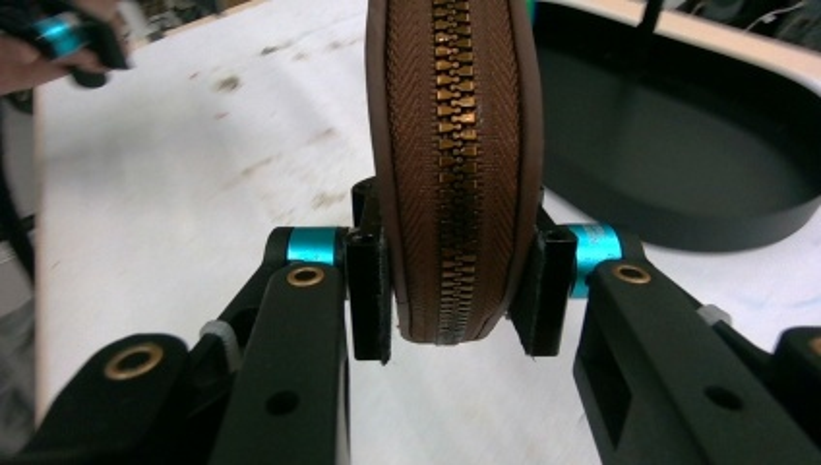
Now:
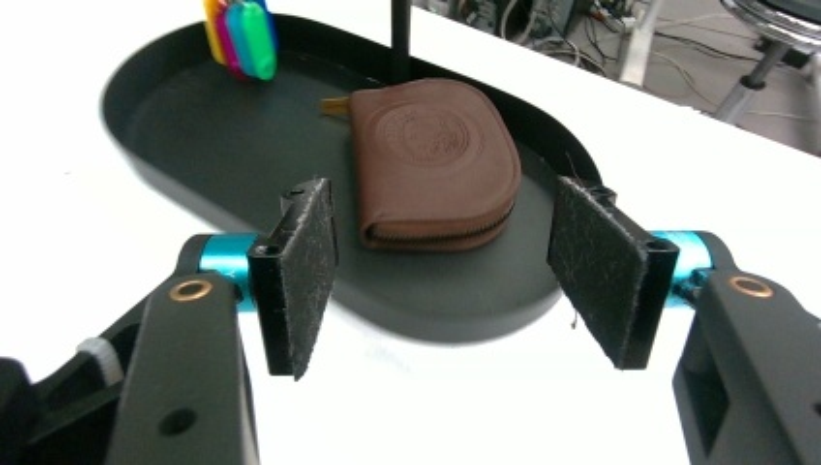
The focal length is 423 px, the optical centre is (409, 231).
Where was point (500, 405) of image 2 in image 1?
[710, 302]
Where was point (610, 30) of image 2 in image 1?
out of view
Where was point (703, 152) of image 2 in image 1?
out of view
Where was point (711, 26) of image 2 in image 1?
out of view
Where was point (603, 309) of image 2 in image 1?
on the gripper
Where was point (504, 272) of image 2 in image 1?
[727, 208]
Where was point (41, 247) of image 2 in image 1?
[359, 140]
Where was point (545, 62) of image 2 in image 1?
[799, 55]
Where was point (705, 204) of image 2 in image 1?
out of view
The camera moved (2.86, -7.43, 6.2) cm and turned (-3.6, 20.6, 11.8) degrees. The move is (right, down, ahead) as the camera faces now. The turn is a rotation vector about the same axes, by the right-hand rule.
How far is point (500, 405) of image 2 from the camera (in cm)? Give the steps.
Same point in image 1: (710, 302)
Lens distortion: small
Corrected for the turn = (710, 302) rotated by (3.6, -20.6, -11.8) degrees = (525, 227)
Parallax in y = 227 - 405 = -178 px
Pixels from centre = 227 - 231 = -4 px
Depth = (focal length * move down - pixels from centre * move ahead) / parallax = (423 * (-7.43) - (-4) * 6.2) / (-178) = (-3142.89 - (-24.8)) / (-178) = -3118.09 / (-178) = 17.5 cm
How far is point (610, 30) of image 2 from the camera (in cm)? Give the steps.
Same point in image 1: out of view, so can't triangulate
Depth by eye ≈ 157.3 cm
